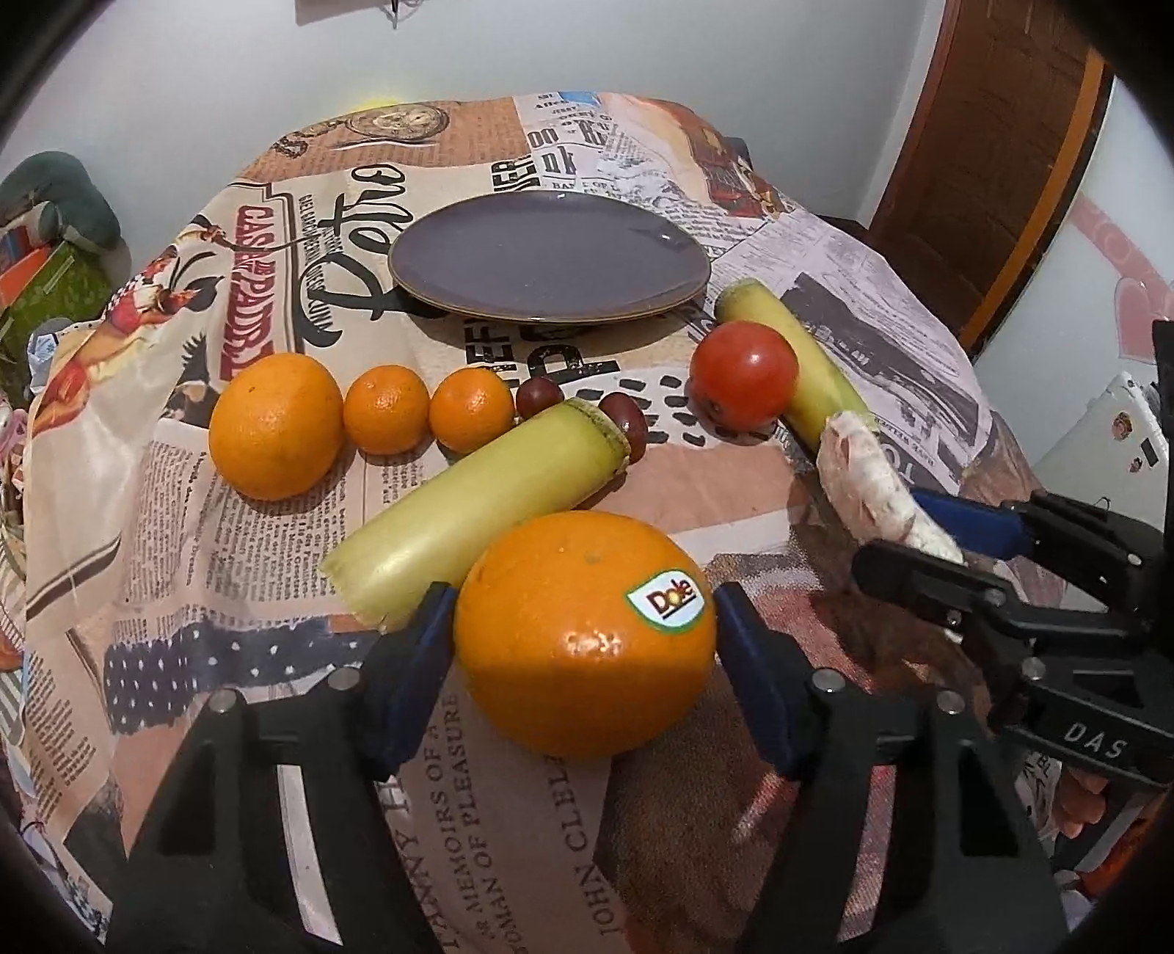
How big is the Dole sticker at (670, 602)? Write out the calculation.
Actual span: about 1.4 cm
Endpoints: (651, 578), (690, 627)
Span in pixels = sqrt((690 - 651)^2 + (627 - 578)^2) = 63 px
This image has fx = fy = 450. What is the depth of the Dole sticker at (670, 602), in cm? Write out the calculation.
Distance from the camera = focal length * actual span / span in pixels = 450 * 1.4 / 63 = 10.0 cm
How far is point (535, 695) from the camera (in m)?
0.085
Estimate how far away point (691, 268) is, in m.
0.245
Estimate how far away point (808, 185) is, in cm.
149.8
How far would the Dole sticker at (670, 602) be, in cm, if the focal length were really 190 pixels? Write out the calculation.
Distance from the camera = focal length * actual span / span in pixels = 190 * 1.4 / 63 = 4.2 cm
